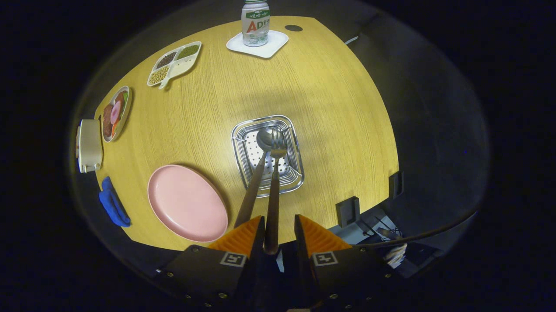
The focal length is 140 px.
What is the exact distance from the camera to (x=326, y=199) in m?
0.280

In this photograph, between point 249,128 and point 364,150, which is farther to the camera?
point 364,150

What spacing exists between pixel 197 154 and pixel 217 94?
0.481 feet

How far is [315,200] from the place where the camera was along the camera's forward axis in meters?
0.277

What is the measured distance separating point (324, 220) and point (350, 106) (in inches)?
12.24

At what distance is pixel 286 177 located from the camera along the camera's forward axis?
267 millimetres

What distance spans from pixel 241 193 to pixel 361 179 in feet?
0.881

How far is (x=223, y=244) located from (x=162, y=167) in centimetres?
24.1

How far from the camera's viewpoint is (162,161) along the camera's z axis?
23.5 centimetres

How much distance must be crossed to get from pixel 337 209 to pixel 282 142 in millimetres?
213

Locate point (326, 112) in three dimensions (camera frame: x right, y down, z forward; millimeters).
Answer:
(100, -106, 270)

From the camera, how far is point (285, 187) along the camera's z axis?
0.270 meters

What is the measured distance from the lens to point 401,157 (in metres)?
0.378

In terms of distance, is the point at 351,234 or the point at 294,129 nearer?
the point at 294,129

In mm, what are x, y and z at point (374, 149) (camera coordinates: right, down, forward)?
(237, -21, 286)

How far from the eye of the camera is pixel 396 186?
27.4cm

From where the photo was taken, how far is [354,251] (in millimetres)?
58

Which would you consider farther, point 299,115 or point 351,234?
point 351,234

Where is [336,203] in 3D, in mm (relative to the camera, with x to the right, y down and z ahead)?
(131, 122, 282)

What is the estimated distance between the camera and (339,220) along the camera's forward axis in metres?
0.275

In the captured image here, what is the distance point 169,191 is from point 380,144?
0.519 metres
